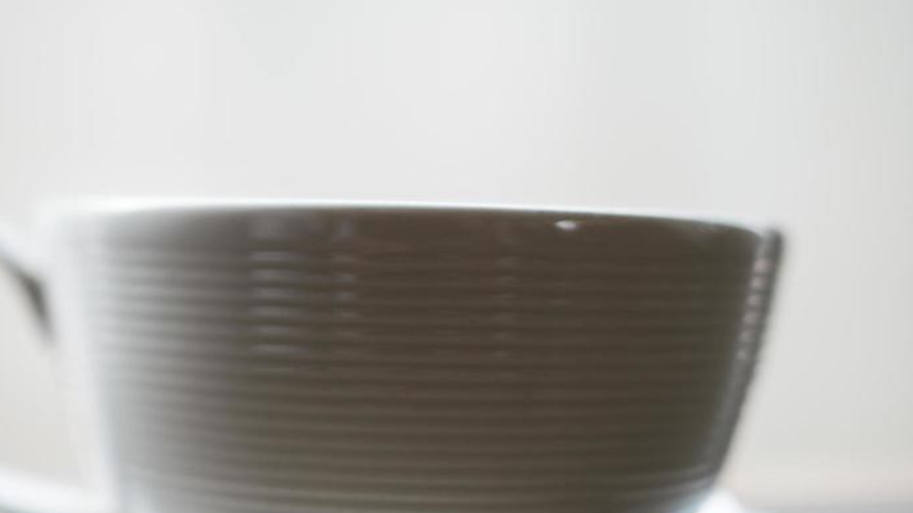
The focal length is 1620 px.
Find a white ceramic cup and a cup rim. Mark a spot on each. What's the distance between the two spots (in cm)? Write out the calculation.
White ceramic cup: at (365, 415), depth: about 20.1 cm
Cup rim: at (379, 208), depth: about 19.7 cm
Offset across the image: about 2.6 cm
Depth offset = 20.1 - 19.7 = 0.4 cm
Straight-line distance = sqrt(offset across the image^2 + depth offset^2) = sqrt(2.6^2 + 0.4^2) = 2.6 cm
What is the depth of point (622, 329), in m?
0.204
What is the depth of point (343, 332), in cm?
19.9
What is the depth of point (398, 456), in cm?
20.3
